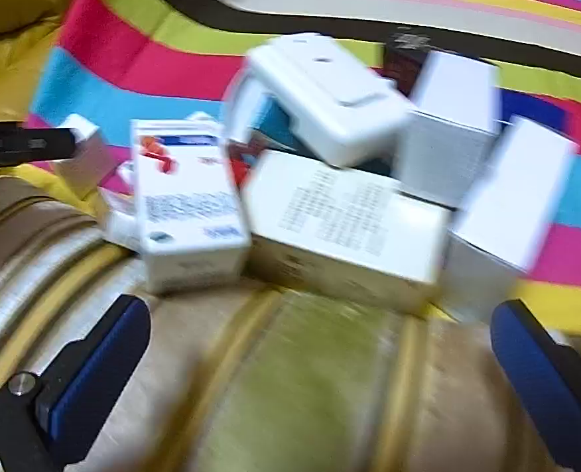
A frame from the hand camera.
please estimate depth for the grey-sided box at (454, 124)
Reply in plain English. -> Its depth is about 14.8 centimetres.
If I'm looking through this camera, how far away is the small dark box at (404, 58)? Reply in plain English. -> 26.4 centimetres, roughly.
From where this photo was taken, how far away is the medicine box at (188, 203)? Reply in plain English. -> The depth is 15.9 centimetres.
what is distance of the white plastic case at (328, 97) to the camera
Reply in plain English. -> The camera is 18.8 centimetres from the white plastic case at (328, 97).
Is the plain white box at (506, 198) more than 8 centimetres from where the picture was taken? -> yep
Tell me which of the striped cushion at (302, 429) and the printed box at (348, 223) is more distant from the lens. Reply in plain English. -> The farther one is the printed box.
How far is the point at (308, 52) from me, looking through this camera? Reply in plain English. -> I'd say 20.5 centimetres.
